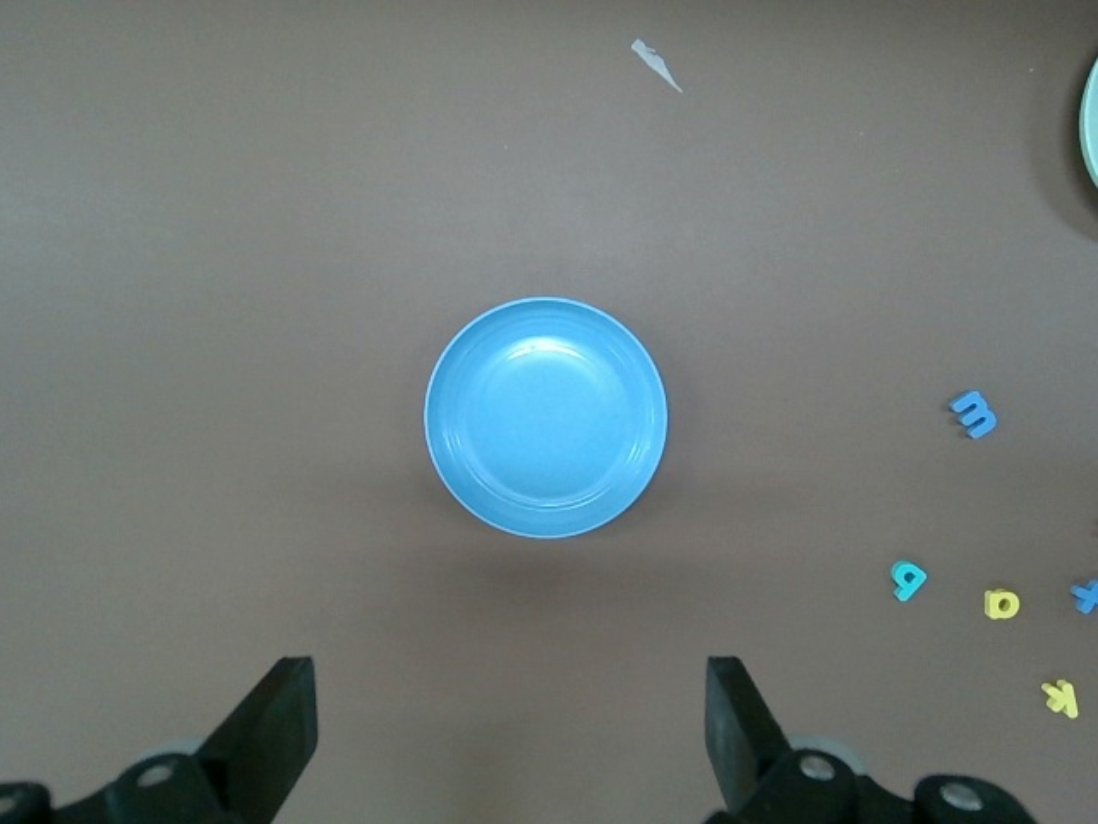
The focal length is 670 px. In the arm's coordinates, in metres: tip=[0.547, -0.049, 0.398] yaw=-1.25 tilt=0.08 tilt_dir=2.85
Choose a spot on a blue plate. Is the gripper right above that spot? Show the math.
Blue plate: pixel (546, 419)
Where the gripper would land: (563, 421)
Error right in the picture ≈ -0.014 m
Error up in the picture ≈ 0.002 m
Picture right, in the arm's axes = (cos(yaw), sin(yaw)) = (cos(-1.25), sin(-1.25)) = (0.315, -0.949)
Picture up, in the arm's axes = (-sin(yaw), cos(yaw)) = (0.949, 0.315)
Move = error right * picture right + error up * picture up = -0.014 * (0.315, -0.949) + 0.002 * (0.949, 0.315) = (-0.003, 0.014) m
New position = tip + move = (0.547, -0.049) + (-0.003, 0.014) = (0.544, -0.035) m
Distance to move = sqrt((-0.003)^2 + 0.014^2) = 0.014 m
Lined up (within 0.02 m)? 0.014 < 0.02, so yes
